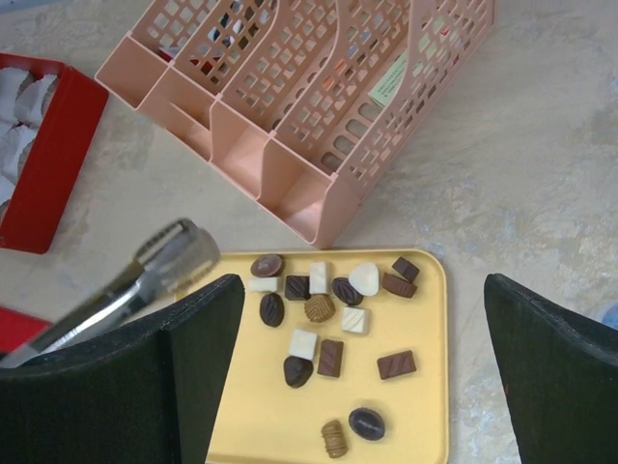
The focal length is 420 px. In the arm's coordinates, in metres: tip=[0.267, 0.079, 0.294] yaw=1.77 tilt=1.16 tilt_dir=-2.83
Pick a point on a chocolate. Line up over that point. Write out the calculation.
Chocolate: at (397, 364)
Spot straight below the gripper: (436, 323)
Offset right in the picture: about -0.037 m
Offset up in the picture: about -0.038 m
Picture right, in the arm's axes = (cos(yaw), sin(yaw)) = (cos(1.77), sin(1.77)) = (-0.198, 0.980)
Picture up, in the arm's axes = (-sin(yaw), cos(yaw)) = (-0.980, -0.198)
Move = offset right * picture right + offset up * picture up = -0.037 * (-0.198, 0.980) + (-0.038) * (-0.980, -0.198) = (0.045, -0.029) m
New position = tip + move = (0.267, 0.079) + (0.045, -0.029) = (0.312, 0.050) m
Distance to move = sqrt(0.045^2 + (-0.029)^2) = 0.054 m
Already lined up (within 0.02 m)? 0.054 >= 0.02, so no
